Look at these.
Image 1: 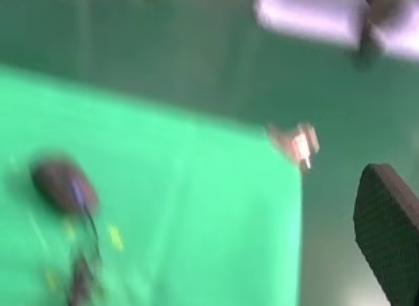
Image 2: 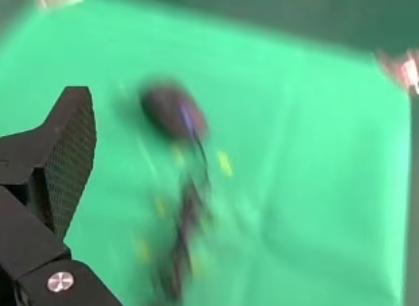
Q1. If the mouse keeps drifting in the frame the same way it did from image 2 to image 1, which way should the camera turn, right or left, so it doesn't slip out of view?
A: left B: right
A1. A

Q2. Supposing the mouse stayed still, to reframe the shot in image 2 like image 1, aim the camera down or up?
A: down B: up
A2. B

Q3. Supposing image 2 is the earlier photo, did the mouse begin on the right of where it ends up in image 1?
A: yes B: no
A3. A

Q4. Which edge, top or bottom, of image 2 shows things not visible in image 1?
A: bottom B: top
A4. A

